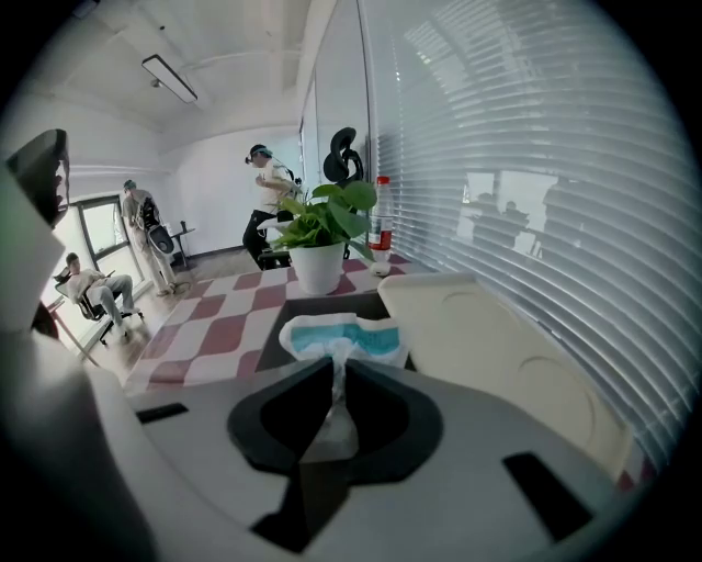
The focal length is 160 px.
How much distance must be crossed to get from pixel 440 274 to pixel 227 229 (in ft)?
13.51

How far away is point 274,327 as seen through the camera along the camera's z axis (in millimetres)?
156

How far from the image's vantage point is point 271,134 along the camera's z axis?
2552mm

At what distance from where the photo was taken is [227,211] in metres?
2.96

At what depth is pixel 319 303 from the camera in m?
0.20

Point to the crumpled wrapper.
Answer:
[340, 338]

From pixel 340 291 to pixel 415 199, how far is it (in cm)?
36.0

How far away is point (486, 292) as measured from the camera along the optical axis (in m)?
0.17

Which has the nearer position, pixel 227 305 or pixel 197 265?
pixel 227 305

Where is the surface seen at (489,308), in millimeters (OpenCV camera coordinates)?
(159, 32, 145)

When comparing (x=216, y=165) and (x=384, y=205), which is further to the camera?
(x=216, y=165)

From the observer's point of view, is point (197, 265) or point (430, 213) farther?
point (197, 265)

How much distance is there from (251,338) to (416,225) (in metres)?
0.50

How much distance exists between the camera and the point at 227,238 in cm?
320.9

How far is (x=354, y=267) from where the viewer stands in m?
0.45

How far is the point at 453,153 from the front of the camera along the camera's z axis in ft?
0.91

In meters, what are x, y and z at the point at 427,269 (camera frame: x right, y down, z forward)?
(0.245, -0.030, 0.457)

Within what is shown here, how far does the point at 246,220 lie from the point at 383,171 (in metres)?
3.56
